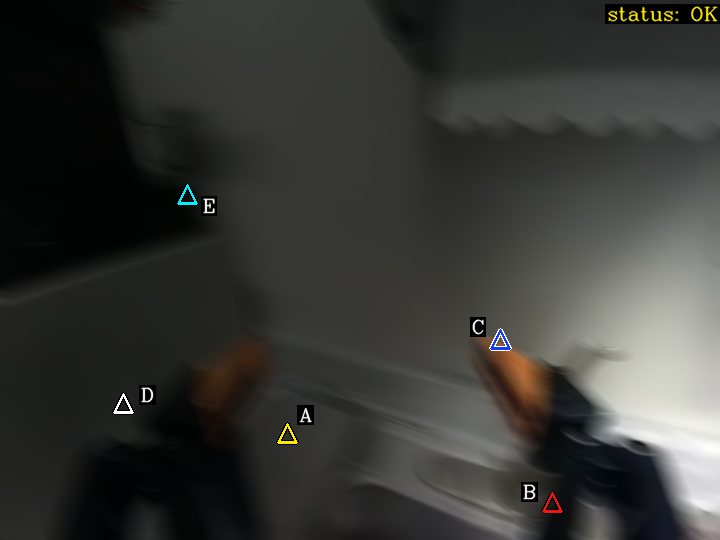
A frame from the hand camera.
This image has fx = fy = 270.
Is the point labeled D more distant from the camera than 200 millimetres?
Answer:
Yes.
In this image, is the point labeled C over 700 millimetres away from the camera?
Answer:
No.
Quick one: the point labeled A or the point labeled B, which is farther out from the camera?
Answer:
The point labeled A.
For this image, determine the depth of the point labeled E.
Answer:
402 millimetres.
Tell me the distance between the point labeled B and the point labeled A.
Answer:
469 millimetres.
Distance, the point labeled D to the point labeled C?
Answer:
503 millimetres.
